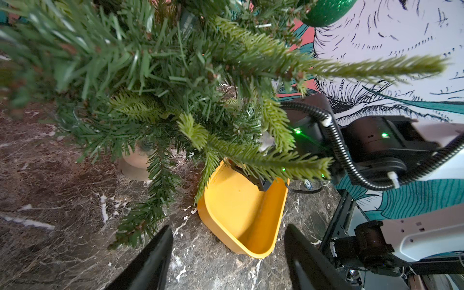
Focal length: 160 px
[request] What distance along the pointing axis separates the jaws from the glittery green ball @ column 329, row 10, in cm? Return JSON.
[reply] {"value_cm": 12.0}
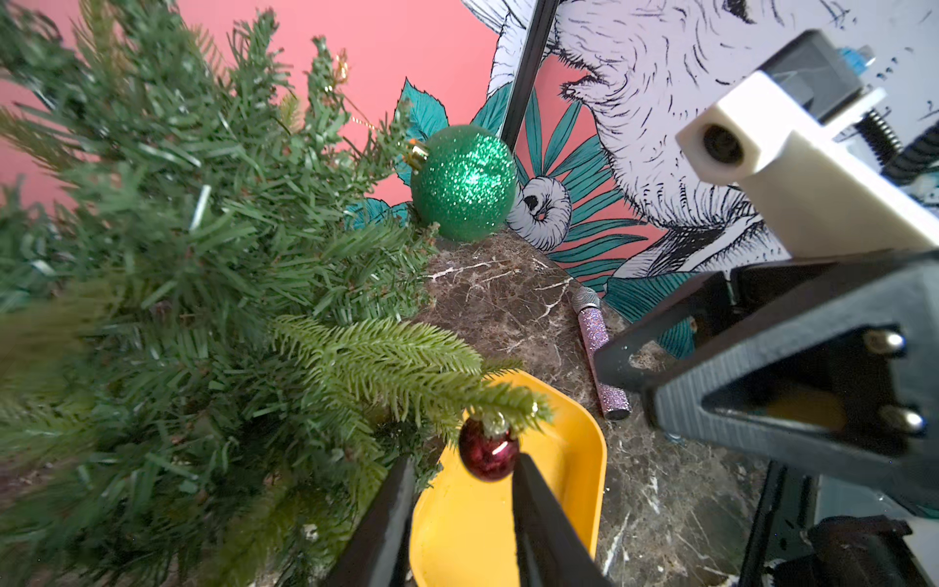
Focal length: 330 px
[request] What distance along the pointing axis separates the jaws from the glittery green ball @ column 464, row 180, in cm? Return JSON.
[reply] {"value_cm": 10.3}
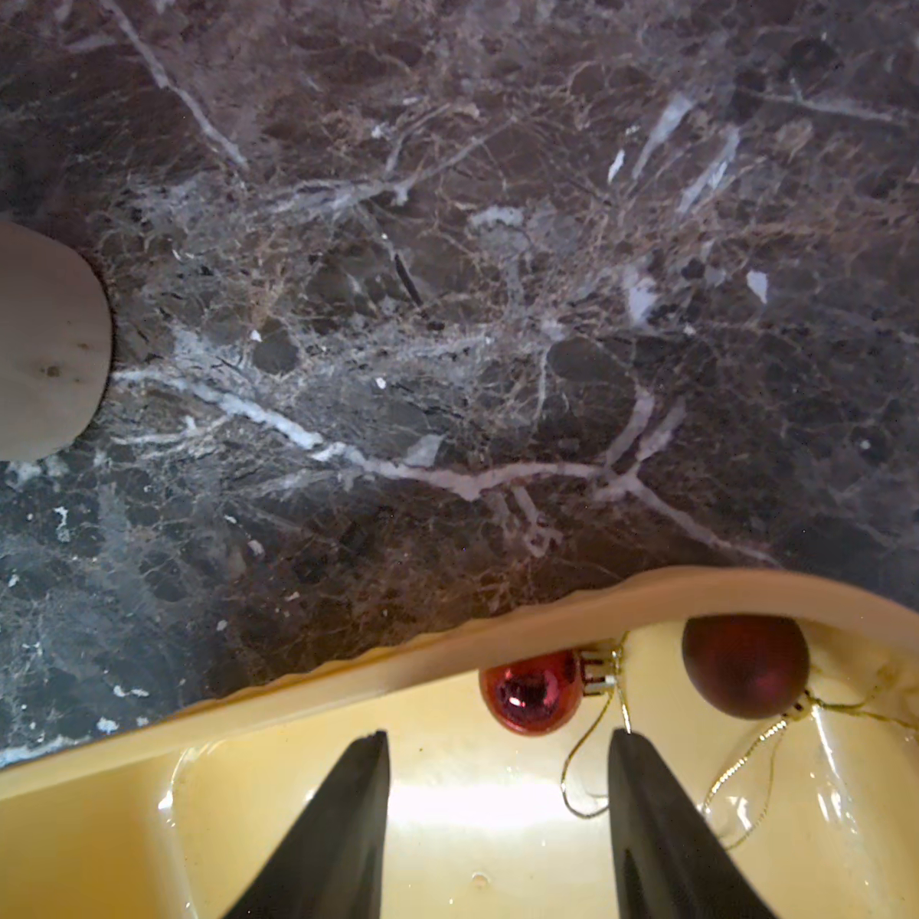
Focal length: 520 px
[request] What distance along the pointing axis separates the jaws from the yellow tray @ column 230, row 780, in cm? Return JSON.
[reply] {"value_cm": 4.5}
